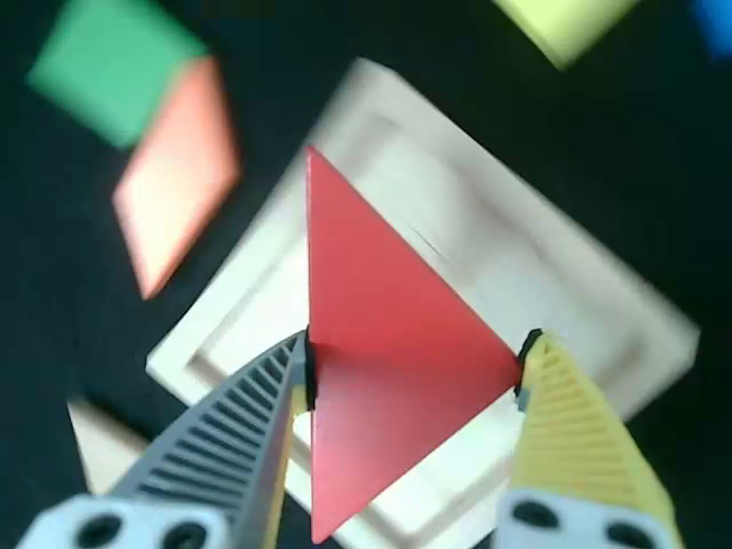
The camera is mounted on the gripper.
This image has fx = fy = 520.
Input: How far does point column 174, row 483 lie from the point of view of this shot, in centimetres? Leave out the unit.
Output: 8.0
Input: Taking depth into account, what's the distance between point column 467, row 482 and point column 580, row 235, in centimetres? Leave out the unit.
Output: 8.7
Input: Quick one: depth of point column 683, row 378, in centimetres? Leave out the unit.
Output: 16.0
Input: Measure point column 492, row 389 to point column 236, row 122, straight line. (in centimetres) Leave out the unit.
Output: 10.5
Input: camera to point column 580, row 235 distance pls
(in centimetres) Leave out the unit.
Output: 15.1
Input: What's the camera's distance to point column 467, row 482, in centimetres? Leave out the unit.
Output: 17.1
